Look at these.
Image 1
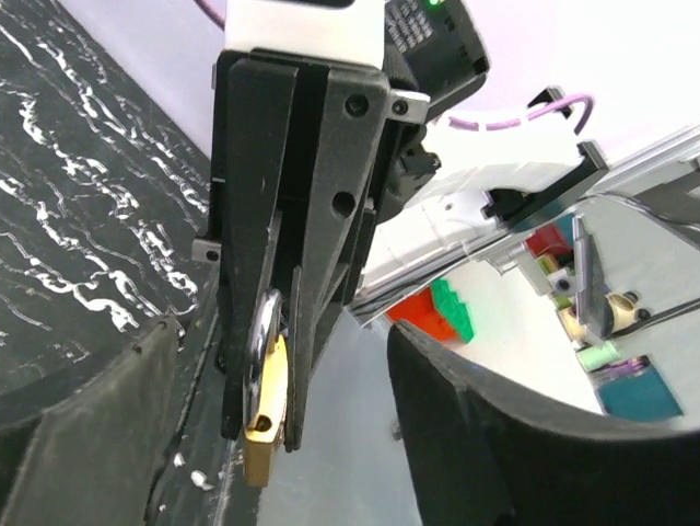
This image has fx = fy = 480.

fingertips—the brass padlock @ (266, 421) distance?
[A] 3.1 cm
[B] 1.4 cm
[A] 3.1 cm
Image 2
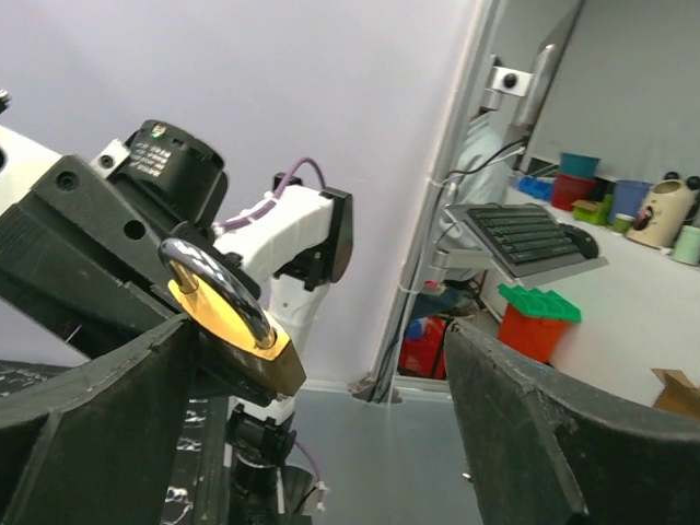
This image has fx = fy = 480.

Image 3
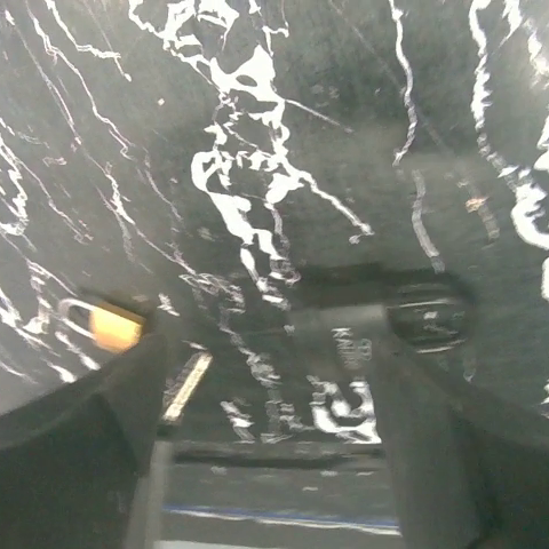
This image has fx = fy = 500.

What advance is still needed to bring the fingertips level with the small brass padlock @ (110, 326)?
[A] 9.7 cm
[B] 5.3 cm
[A] 9.7 cm
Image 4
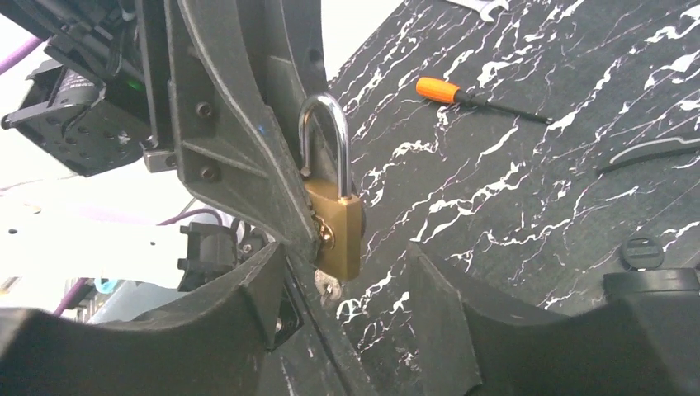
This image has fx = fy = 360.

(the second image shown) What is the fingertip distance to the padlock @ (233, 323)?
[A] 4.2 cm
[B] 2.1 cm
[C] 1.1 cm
[A] 4.2 cm
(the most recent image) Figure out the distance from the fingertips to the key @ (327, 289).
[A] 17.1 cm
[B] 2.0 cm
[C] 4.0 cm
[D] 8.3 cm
[B] 2.0 cm
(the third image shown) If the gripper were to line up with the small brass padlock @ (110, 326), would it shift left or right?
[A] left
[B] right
[A] left
